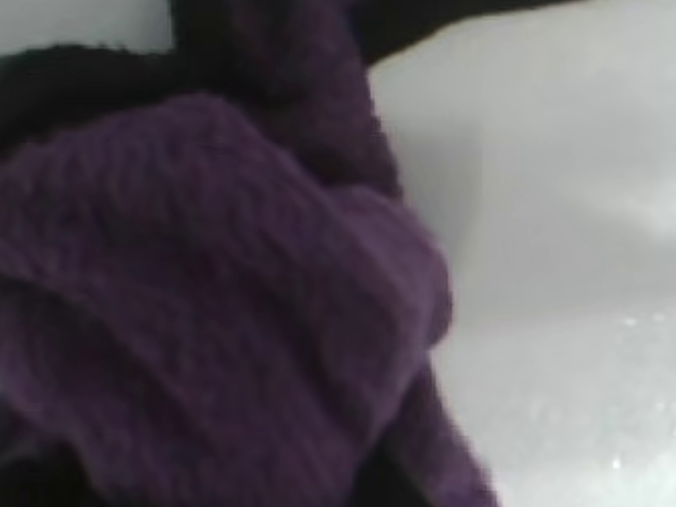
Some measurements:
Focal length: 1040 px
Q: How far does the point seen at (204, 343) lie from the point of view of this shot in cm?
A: approximately 9.3 centimeters
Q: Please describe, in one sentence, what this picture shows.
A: The picture shows a crumpled, fuzzy purple cloth beside a glossy white surface, with dark areas along the upper and lower left edges.
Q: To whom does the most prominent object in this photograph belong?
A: The photograph cannot tell.
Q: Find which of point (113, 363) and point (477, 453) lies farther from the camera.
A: point (477, 453)
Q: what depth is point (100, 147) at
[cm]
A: approximately 9.6 centimeters
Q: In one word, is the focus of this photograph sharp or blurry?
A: Blurry
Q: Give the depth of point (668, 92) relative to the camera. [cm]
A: approximately 12.0 centimeters
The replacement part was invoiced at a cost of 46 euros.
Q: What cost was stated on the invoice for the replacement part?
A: 46 euros
